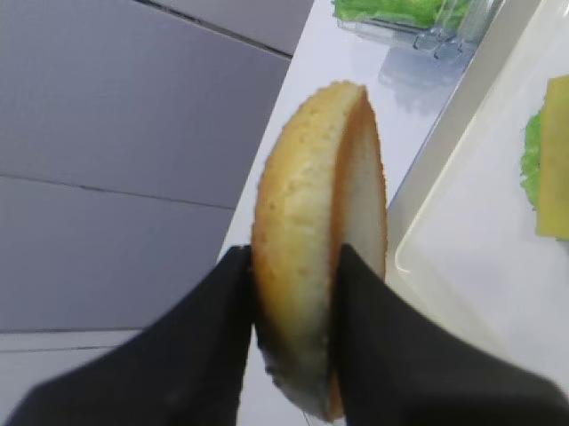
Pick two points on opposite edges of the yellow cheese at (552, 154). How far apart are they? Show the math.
Real size: about 9.0 cm
Opposite edges: (552, 79), (552, 236)
Size in pixels = 236 - 79 = 157 px
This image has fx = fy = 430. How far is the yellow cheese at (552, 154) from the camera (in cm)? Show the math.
Distance from the camera = focal length * real size / size in pixels = 430 * 9.0 / 157 = 24.6 cm
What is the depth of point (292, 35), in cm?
90.2
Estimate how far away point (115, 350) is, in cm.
6.8
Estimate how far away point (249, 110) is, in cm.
96.0
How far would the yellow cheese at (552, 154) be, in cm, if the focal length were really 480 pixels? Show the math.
Distance from the camera = focal length * real size / size in pixels = 480 * 9.0 / 157 = 27.5 cm
